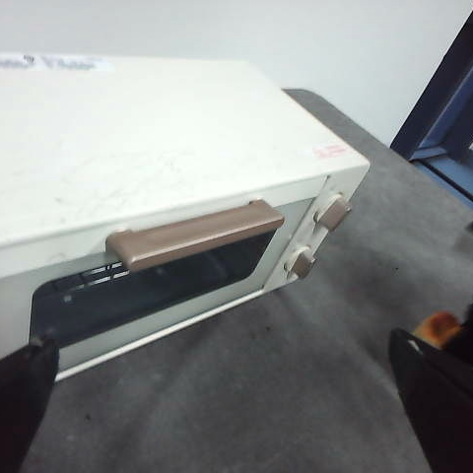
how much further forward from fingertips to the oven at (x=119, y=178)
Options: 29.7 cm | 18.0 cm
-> 18.0 cm
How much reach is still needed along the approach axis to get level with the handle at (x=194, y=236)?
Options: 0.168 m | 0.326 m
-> 0.168 m
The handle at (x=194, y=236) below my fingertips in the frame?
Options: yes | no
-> no
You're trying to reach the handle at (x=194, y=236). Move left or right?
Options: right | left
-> left
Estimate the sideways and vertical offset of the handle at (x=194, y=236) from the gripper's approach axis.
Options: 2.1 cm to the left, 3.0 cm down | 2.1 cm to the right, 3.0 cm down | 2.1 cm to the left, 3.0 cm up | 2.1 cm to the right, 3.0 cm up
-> 2.1 cm to the left, 3.0 cm down
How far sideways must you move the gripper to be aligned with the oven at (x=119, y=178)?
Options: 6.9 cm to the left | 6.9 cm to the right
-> 6.9 cm to the left
